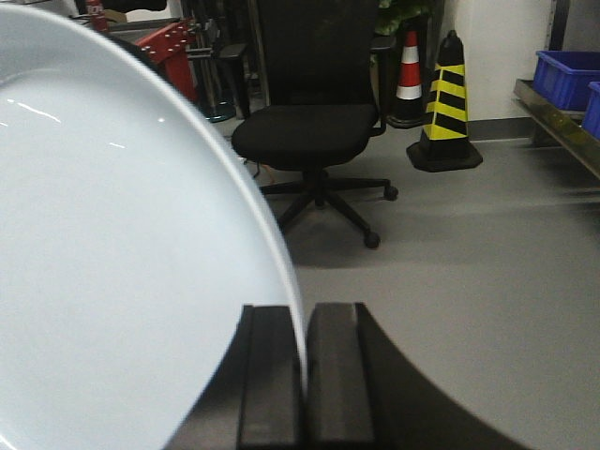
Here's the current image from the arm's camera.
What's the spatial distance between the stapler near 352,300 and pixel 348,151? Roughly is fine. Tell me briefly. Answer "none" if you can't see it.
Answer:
none
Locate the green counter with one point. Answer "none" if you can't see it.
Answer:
none
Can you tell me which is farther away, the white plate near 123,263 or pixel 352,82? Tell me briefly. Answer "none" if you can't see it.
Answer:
Pixel 352,82 is further.
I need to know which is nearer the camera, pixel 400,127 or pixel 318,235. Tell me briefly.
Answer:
Pixel 318,235, by the look of it.
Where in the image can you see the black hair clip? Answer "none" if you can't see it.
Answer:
none
